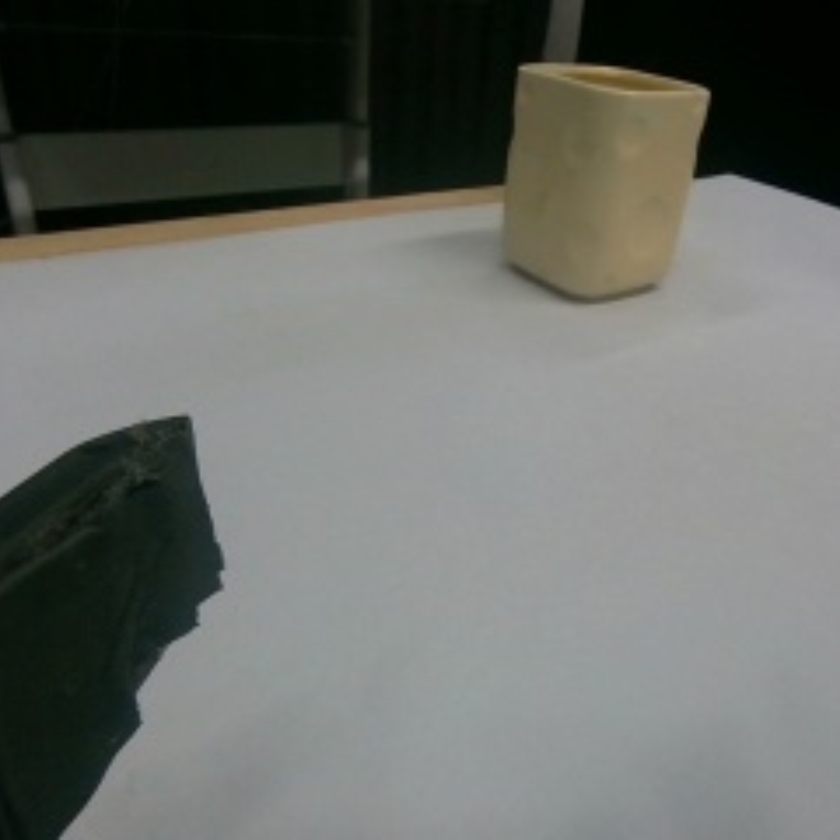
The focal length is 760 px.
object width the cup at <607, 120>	97 millimetres
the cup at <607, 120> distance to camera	363 millimetres
